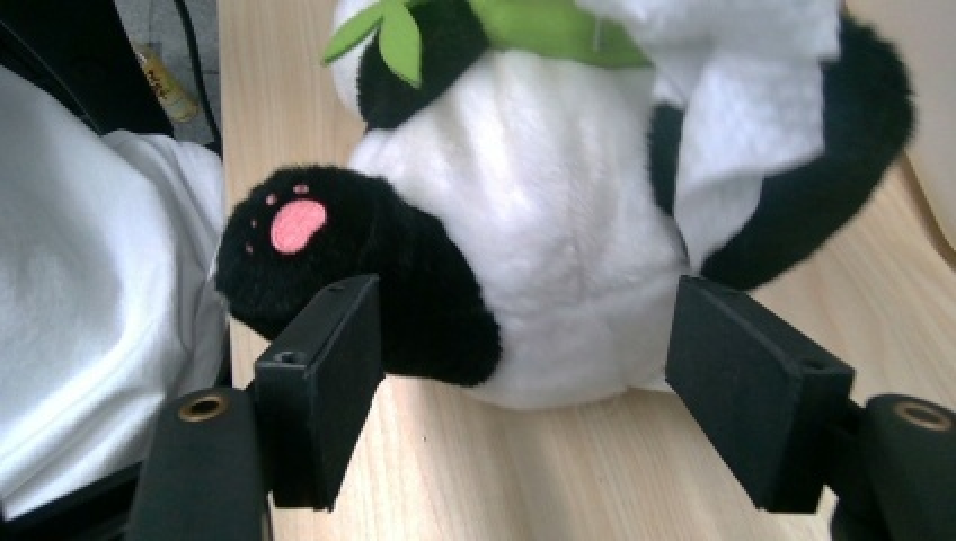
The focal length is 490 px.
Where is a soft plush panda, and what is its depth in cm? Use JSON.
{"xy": [497, 204], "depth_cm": 12.0}
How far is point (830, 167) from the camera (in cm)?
8.9
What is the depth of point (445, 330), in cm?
12.4
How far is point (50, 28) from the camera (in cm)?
40.0
